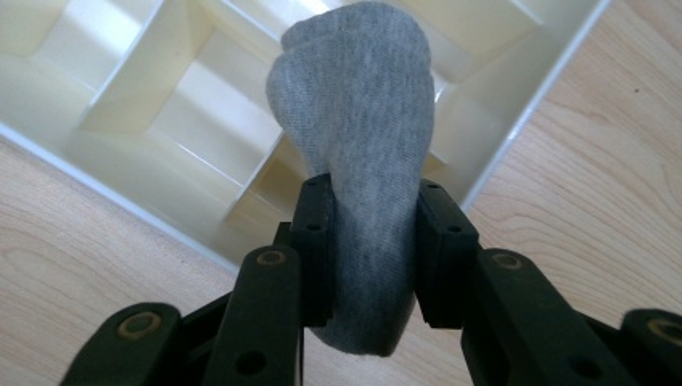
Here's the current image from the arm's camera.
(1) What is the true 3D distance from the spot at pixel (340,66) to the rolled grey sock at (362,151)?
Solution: 22mm
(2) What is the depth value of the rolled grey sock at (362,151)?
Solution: 86mm
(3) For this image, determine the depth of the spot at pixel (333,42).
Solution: 88mm
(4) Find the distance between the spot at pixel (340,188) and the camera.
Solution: 89mm
